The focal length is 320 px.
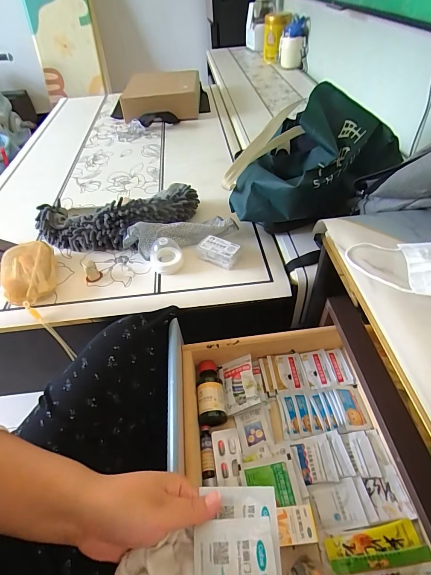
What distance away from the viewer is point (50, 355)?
610 mm

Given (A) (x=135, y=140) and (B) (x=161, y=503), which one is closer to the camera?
(B) (x=161, y=503)

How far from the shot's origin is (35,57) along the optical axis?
1913 millimetres

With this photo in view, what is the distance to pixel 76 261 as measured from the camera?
0.625 metres

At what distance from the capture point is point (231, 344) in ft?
1.687

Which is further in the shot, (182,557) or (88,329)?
(88,329)

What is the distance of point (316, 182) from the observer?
491mm

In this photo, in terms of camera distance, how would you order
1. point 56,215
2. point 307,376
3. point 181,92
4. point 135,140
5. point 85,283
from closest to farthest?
1. point 307,376
2. point 85,283
3. point 56,215
4. point 135,140
5. point 181,92

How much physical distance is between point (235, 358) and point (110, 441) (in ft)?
0.752

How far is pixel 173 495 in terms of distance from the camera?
0.262m

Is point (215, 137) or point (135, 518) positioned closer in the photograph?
point (135, 518)

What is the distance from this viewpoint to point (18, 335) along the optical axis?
582 mm

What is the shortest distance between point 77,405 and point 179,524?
0.231 metres

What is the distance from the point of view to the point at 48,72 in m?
2.043

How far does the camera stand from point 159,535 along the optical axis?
0.806 ft

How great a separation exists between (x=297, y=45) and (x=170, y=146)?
101.9cm

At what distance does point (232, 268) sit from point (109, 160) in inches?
24.30

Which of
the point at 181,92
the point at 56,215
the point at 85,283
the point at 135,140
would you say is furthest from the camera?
the point at 181,92

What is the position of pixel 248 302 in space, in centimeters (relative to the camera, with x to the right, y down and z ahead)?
(5.6, 2.5, 54.5)

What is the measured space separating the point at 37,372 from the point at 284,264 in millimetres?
526

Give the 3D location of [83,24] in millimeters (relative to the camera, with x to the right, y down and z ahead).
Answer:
(-769, -1527, 1841)

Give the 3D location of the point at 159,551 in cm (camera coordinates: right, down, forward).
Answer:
(-4.4, 21.0, 25.1)

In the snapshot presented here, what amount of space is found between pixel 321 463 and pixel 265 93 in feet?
4.730
